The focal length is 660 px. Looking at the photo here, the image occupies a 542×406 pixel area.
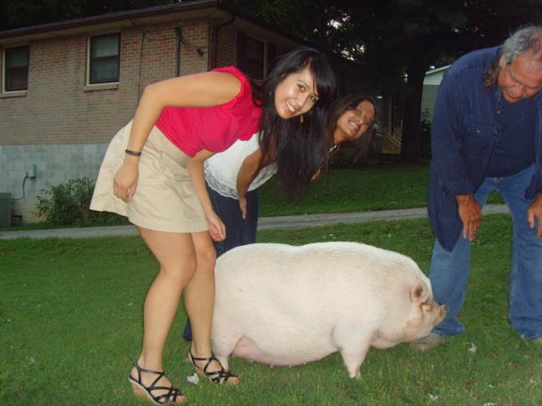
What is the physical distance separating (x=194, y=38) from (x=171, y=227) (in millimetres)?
13489

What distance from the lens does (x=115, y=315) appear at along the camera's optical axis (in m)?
5.56

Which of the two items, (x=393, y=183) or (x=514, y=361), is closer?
(x=514, y=361)

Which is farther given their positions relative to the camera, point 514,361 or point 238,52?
point 238,52

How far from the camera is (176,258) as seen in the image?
326 cm

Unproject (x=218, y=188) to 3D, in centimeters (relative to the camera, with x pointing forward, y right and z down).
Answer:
(412, -32, -9)

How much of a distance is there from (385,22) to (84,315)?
1411 cm

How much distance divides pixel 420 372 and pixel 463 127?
1474 millimetres

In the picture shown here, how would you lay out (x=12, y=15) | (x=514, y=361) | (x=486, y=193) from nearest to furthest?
(x=514, y=361)
(x=486, y=193)
(x=12, y=15)

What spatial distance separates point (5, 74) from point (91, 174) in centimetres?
458

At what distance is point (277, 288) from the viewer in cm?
356

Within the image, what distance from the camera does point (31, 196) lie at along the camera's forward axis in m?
19.4

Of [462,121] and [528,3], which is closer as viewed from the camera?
[462,121]

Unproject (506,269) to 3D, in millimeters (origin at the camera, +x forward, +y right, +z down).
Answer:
(6633, 2358, 667)

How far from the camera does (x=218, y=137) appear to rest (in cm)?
322

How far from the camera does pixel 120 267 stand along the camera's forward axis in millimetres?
8557

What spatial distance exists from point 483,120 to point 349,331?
150cm

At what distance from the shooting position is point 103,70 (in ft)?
58.4

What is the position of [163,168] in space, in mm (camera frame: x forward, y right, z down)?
(3283, -536, -171)

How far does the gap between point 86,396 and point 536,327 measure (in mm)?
2758

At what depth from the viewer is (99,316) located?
18.3ft

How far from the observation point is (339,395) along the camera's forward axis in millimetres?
3208

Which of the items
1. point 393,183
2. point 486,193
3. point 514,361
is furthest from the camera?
point 393,183
